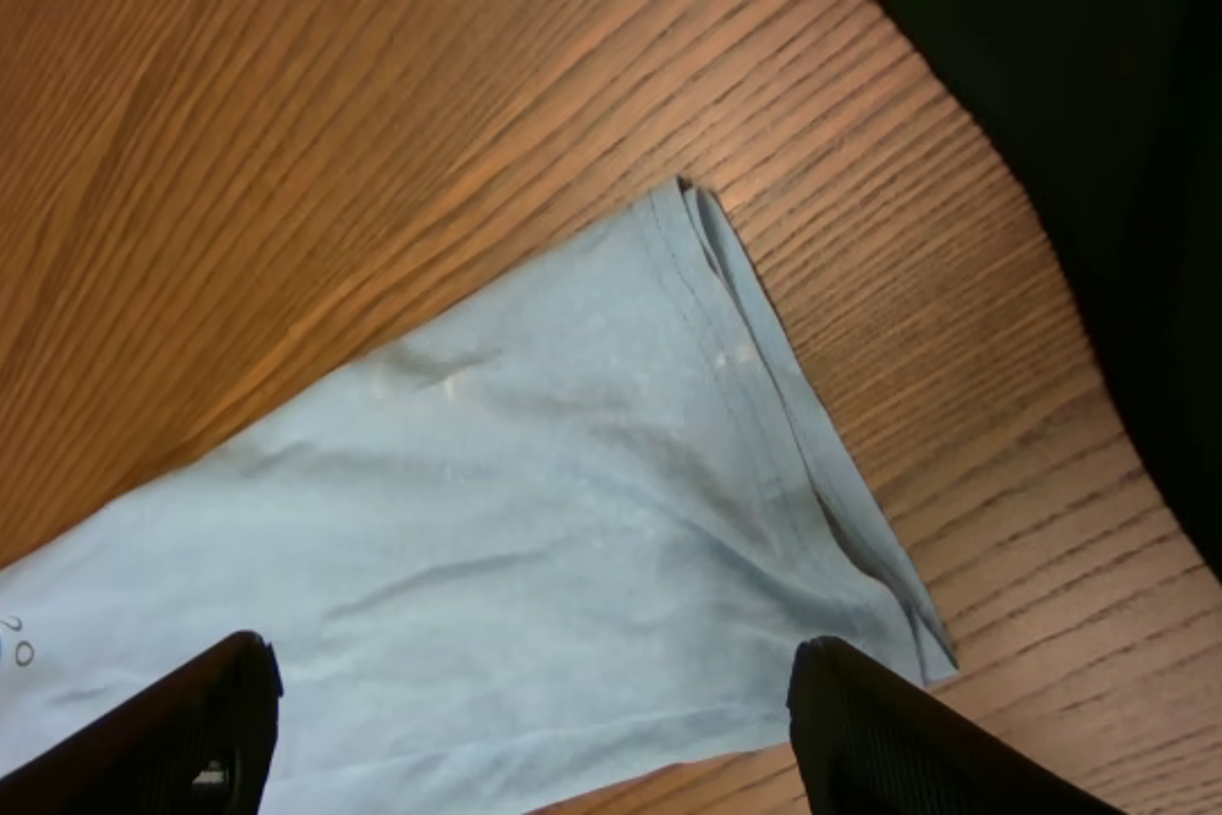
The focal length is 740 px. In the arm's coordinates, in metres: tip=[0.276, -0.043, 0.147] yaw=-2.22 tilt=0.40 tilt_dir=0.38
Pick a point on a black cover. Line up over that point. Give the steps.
Black cover: at (1109, 87)
Where the gripper would land: (700, 416)
Offset right in the picture ~ 0.095 m
Offset up in the picture ~ 0.091 m
Picture right, in the arm's axes = (cos(yaw), sin(yaw)) = (cos(-2.22), sin(-2.22)) = (-0.605, -0.797)
Picture up, in the arm's axes = (-sin(yaw), cos(yaw)) = (0.797, -0.605)
Move = offset right * picture right + offset up * picture up = 0.095 * (-0.605, -0.797) + 0.091 * (0.797, -0.605) = (0.015, -0.131) m
Target = tip + move = (0.276, -0.043) + (0.015, -0.131) = (0.291, -0.174) m
Distance to move = sqrt(0.015**2 + (-0.131)**2) = 0.132 m
Lined up already (within 0.02 m)? 0.132 >= 0.02, so no
